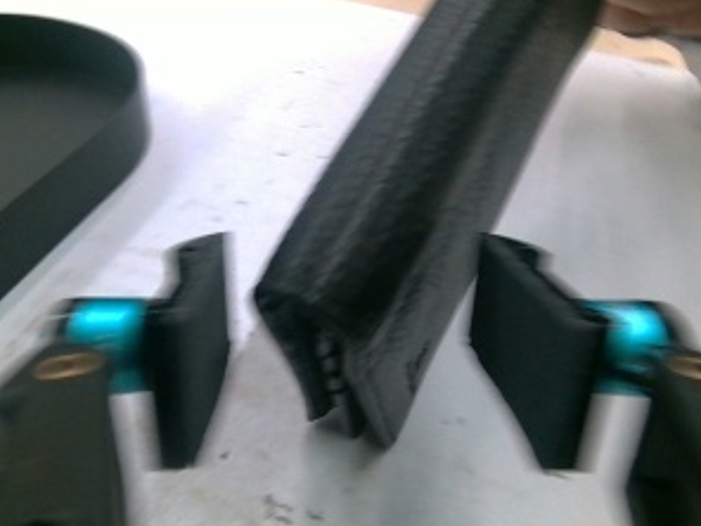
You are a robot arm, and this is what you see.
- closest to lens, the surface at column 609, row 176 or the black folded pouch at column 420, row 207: The black folded pouch at column 420, row 207.
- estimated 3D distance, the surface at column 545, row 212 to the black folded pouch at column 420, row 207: 154 mm.
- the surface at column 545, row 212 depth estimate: 242 mm.
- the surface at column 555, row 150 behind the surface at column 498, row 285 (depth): 181 mm.
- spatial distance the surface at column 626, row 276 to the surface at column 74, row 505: 220 mm.
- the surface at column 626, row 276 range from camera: 218 mm.
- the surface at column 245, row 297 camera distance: 183 mm.
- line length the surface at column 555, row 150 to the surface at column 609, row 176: 30 mm.
